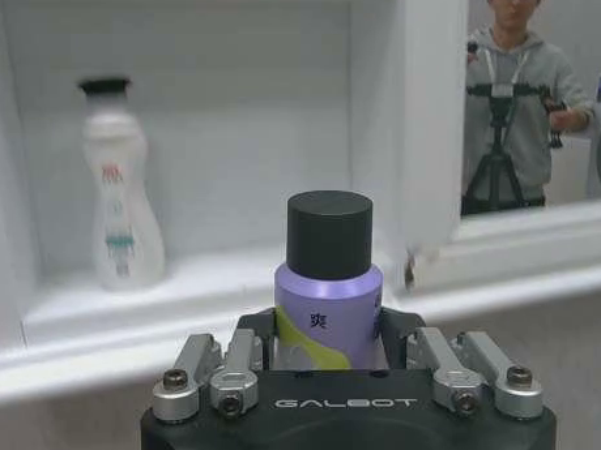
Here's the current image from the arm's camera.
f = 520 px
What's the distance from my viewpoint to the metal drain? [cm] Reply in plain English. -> I can't find the metal drain in this picture.
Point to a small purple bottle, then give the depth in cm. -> x=328, y=303, 17.9 cm
